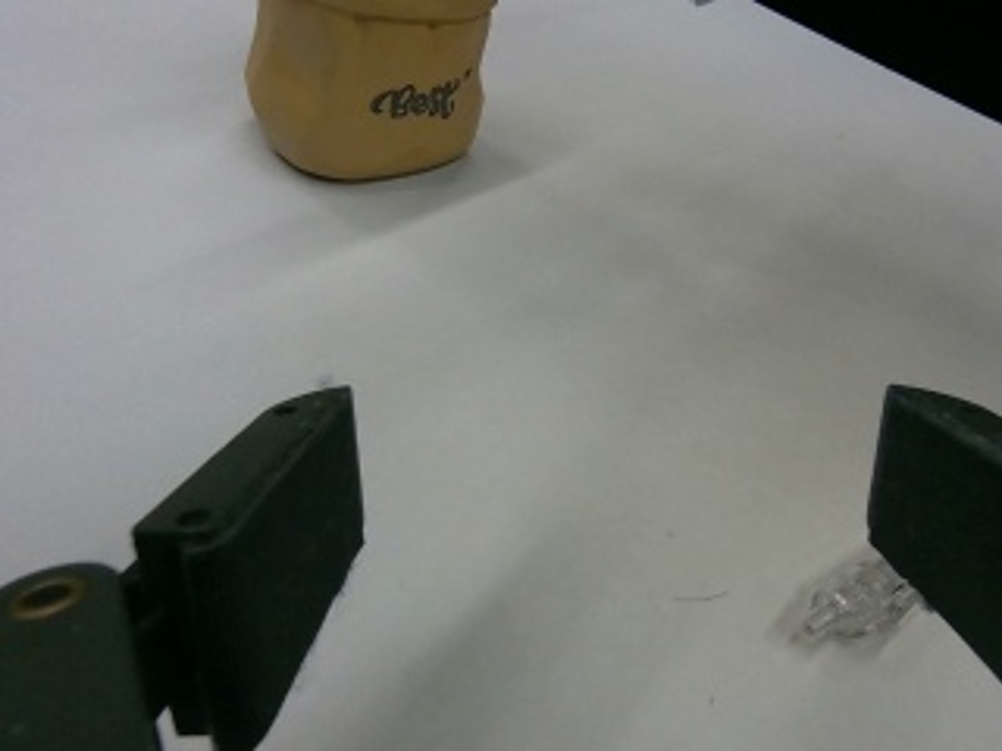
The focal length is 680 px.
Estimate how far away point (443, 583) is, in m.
0.149
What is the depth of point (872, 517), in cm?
10.0
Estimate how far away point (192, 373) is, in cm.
17.2
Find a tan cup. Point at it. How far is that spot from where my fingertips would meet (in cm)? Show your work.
Where the fingertips would meet: at (625, 414), depth ~ 11.2 cm
Tan cup: at (361, 70), depth ~ 21.3 cm
Ahead = object depth - fingertip depth = 21.3 - 11.2 = 10.1 cm
Right of the fingertips ~ -7.3 cm
Down from the fingertips ~ -10.3 cm
Total distance = sqrt(ahead**2 + right**2 + down**2) = sqrt(10.1**2 + (-7.3)**2 + (-10.3)**2) = 16.2 cm
